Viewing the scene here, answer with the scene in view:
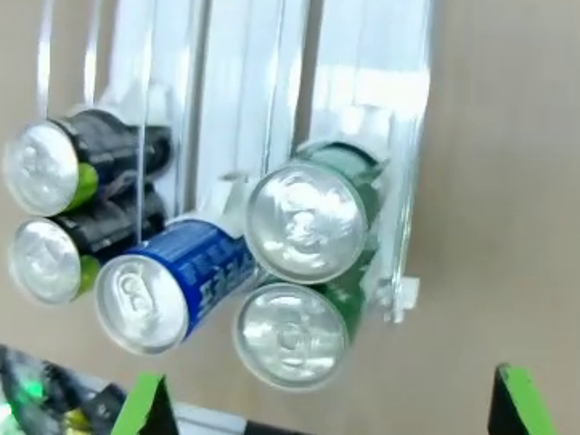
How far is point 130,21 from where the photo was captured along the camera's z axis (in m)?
0.387

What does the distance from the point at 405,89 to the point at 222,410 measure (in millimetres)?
279

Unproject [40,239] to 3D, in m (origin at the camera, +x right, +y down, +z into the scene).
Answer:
(-0.137, 0.013, 0.302)

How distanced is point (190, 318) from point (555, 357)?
25.0 cm

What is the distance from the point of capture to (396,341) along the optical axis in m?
0.391

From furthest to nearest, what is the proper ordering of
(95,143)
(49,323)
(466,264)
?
(49,323) > (466,264) > (95,143)

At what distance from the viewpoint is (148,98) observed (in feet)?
1.291

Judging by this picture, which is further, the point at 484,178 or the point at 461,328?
the point at 461,328

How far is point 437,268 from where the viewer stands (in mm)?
372

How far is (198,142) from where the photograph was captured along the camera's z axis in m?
0.390

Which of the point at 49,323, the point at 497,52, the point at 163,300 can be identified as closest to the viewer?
the point at 163,300

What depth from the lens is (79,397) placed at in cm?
67.3

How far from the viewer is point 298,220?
24.0 centimetres

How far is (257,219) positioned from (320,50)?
15.7 centimetres

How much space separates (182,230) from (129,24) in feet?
0.561

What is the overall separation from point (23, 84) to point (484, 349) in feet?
1.325

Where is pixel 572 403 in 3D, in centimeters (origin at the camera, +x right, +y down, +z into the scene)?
(19.7, 13.4, 36.6)

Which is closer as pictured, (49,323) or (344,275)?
(344,275)

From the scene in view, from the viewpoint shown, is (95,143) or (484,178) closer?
(95,143)

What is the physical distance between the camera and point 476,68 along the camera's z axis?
1.112ft

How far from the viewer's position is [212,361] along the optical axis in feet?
1.427

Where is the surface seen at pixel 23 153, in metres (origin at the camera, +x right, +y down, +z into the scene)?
(-0.145, -0.034, 0.295)

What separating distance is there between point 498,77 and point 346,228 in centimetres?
17.1
